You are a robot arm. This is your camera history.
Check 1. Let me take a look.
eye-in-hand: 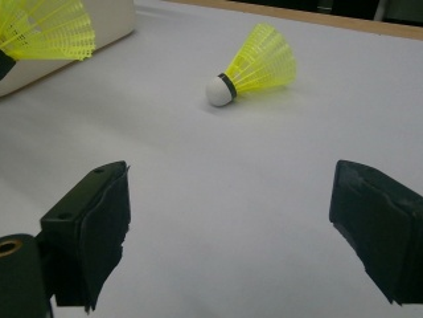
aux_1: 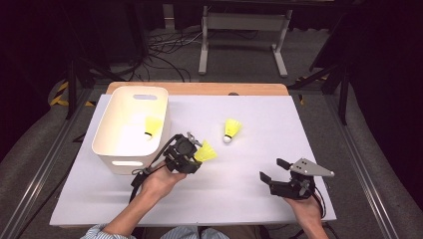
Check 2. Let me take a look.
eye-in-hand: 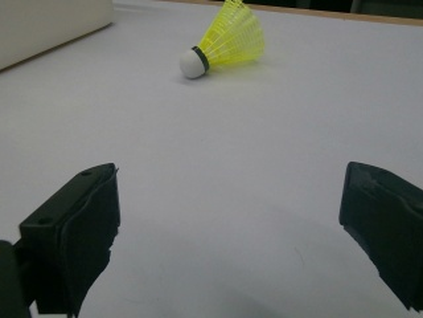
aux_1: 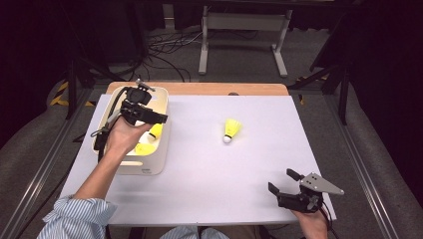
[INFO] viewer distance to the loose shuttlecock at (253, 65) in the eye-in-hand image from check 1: 10 inches
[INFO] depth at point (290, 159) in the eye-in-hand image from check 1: 9 inches
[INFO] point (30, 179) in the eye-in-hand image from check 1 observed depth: 9 inches
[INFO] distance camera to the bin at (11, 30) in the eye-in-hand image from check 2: 12 inches
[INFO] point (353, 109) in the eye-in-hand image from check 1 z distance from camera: 10 inches
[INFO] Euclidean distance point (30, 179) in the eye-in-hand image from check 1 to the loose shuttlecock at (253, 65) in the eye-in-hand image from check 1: 8 inches
